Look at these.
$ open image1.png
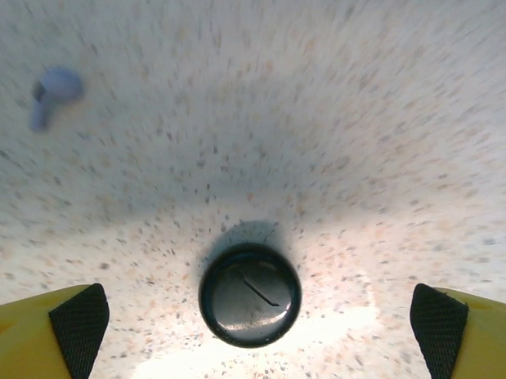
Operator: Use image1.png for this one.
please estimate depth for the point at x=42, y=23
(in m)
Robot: 0.156
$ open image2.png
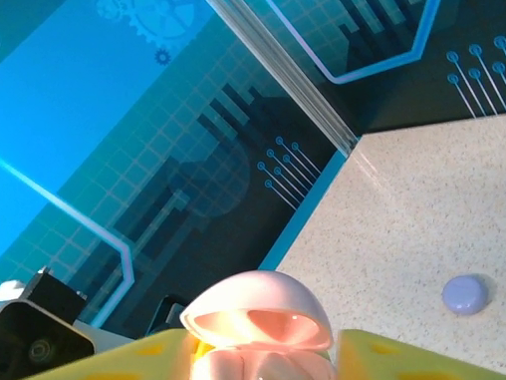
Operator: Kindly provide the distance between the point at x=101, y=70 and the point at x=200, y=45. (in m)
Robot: 0.201
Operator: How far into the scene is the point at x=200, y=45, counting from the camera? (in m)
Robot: 0.792
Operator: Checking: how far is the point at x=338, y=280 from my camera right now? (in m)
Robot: 0.638
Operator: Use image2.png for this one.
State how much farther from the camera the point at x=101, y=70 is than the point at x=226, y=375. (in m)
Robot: 0.591
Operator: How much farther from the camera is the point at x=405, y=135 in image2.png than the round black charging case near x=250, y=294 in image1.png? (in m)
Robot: 0.632
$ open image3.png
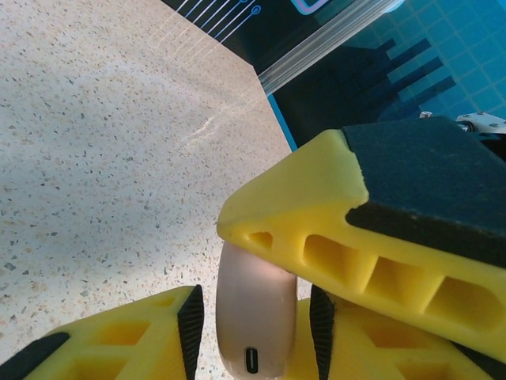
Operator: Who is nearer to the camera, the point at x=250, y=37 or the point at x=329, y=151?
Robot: point at x=329, y=151
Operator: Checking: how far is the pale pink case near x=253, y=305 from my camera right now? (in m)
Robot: 0.073
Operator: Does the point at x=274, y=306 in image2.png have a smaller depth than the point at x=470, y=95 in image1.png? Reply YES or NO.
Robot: YES
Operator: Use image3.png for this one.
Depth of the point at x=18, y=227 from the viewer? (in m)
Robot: 0.166
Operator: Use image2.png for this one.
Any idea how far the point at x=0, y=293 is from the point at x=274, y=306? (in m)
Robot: 0.113
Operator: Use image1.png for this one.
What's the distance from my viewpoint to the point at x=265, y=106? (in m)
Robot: 0.163
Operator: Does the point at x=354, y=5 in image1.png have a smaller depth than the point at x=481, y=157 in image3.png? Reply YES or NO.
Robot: NO
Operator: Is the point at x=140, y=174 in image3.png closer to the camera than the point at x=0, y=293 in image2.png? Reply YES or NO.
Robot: NO
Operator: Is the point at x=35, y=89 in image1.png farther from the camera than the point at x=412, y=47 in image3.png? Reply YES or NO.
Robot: NO
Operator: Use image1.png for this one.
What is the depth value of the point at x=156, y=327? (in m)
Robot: 0.162
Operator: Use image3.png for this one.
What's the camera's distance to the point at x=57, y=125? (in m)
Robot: 0.214
